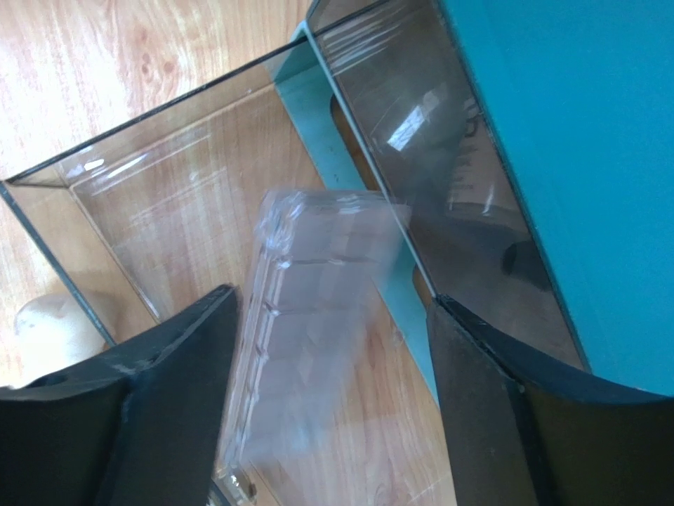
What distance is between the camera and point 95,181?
0.730 feet

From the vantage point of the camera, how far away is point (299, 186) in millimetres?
254

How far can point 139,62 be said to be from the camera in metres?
0.22

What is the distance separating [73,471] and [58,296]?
19.2cm

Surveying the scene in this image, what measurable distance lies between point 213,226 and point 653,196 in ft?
0.64

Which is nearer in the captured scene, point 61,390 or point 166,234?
point 61,390

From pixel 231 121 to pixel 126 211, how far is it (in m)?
0.07

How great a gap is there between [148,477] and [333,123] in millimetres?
205

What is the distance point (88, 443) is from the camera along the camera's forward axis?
0.199 ft

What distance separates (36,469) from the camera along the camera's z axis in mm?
55

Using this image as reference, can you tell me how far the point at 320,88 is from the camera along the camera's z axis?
245 millimetres

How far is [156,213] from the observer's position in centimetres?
23.2

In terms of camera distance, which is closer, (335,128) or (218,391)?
(218,391)

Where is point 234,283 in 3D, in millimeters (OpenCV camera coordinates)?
(-56, 17, 248)

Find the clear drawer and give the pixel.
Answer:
(155,226)

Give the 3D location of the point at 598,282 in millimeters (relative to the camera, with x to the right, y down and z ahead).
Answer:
(70, 8, 121)

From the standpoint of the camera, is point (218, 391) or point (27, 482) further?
point (218, 391)

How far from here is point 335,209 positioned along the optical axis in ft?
0.50
